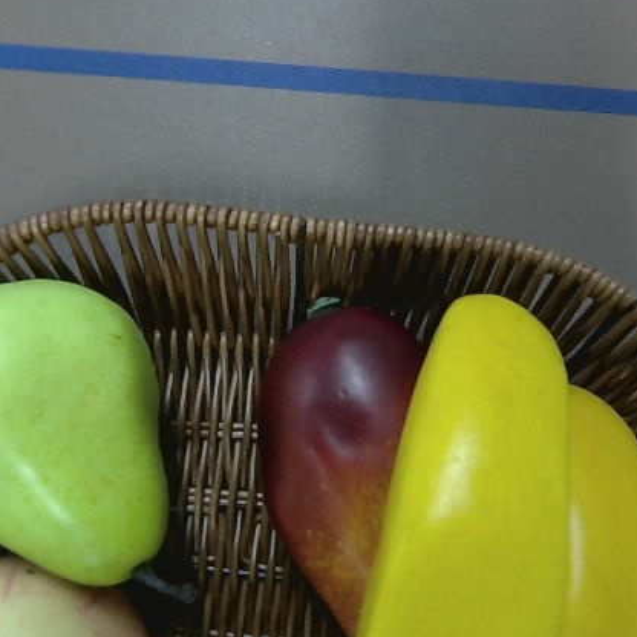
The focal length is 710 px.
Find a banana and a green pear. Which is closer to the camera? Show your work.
Banana: pixel (463, 608), depth ≈ 14.4 cm
Green pear: pixel (17, 388), depth ≈ 18.0 cm
Comparison: 14.4 < 18.0
Answer: banana
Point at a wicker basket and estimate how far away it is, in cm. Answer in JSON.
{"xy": [215, 280], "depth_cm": 23.0}
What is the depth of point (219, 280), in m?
0.229
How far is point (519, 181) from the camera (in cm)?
26.3
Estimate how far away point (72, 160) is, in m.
0.259
